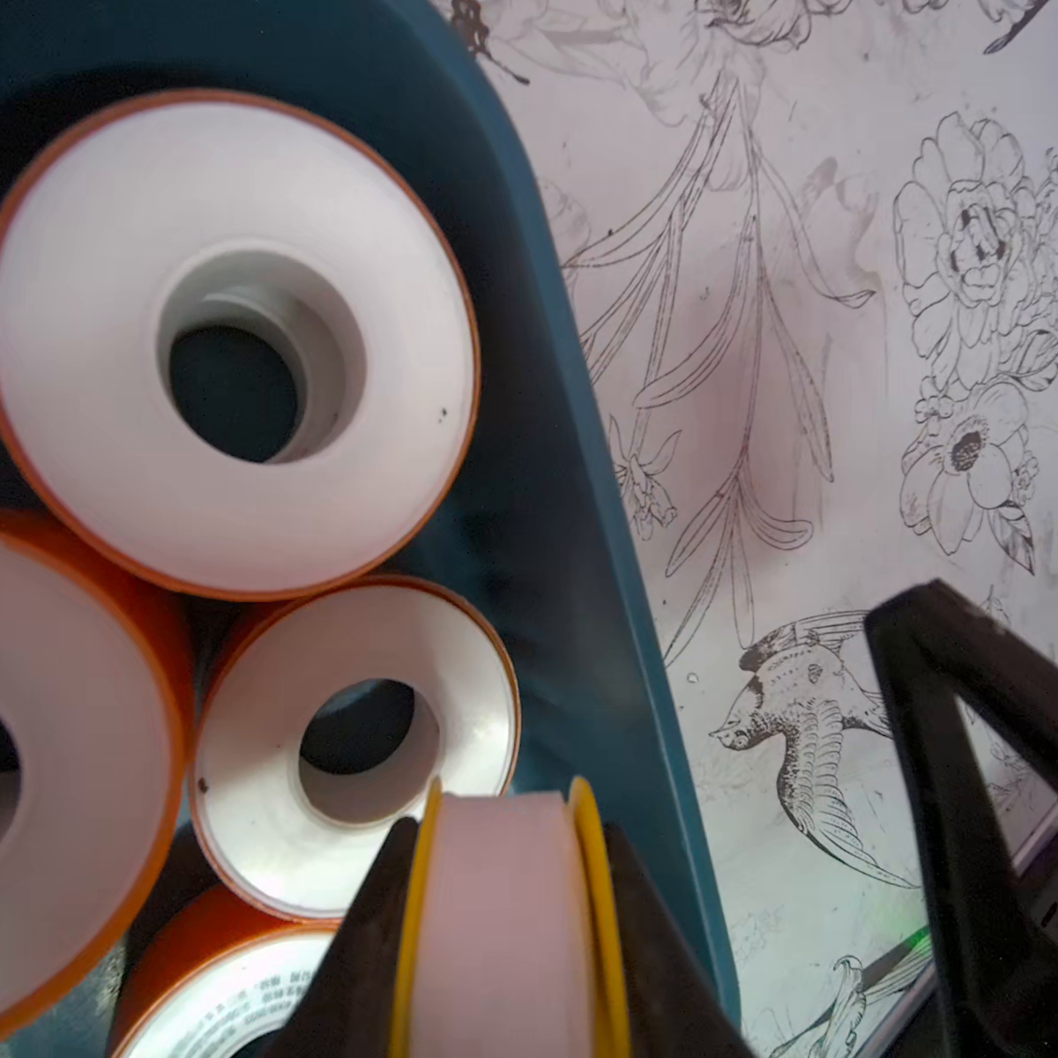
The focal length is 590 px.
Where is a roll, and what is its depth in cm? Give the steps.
Pixel: (205, 207)
Endpoints: (58, 514), (396, 175)
Apparent size = sqrt((396 - 58)^2 + (514 - 175)^2) = 479 px
True size: about 6.8 cm
Depth = focal length * true size / apparent size = 590 * 6.8 / 479 = 8.4 cm
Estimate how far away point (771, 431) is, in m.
0.208
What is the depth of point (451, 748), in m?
0.128
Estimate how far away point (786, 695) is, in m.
0.220
